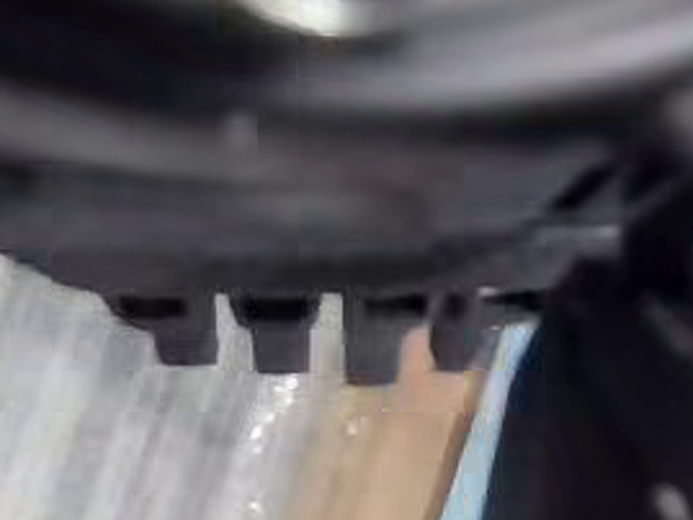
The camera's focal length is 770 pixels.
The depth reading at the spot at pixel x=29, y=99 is 50 mm.
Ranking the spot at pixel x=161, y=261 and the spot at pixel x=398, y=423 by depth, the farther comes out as the spot at pixel x=398, y=423.
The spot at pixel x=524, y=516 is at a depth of 58 mm.
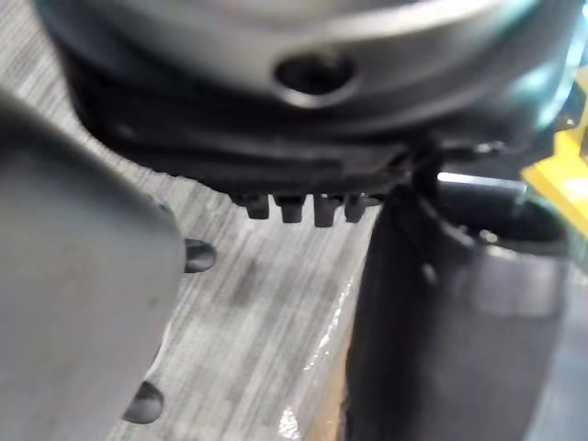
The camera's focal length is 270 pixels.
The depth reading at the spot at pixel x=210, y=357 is 584 mm.
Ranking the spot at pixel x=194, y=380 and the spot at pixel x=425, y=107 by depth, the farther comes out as the spot at pixel x=194, y=380.
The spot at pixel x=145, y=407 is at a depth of 441 mm.
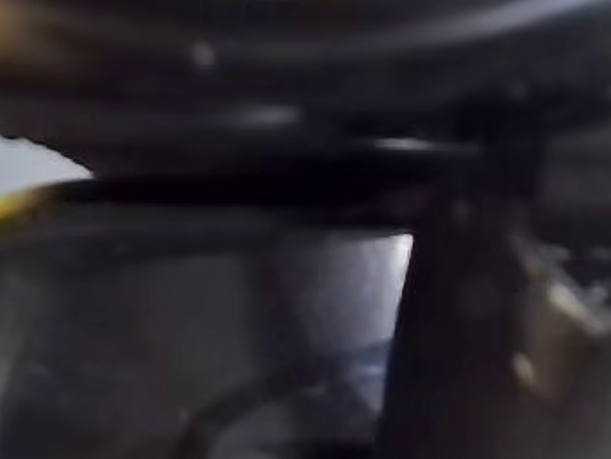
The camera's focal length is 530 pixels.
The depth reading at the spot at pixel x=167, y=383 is 84 mm.
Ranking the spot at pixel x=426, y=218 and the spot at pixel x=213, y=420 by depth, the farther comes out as the spot at pixel x=213, y=420.
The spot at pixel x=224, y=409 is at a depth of 87 mm.
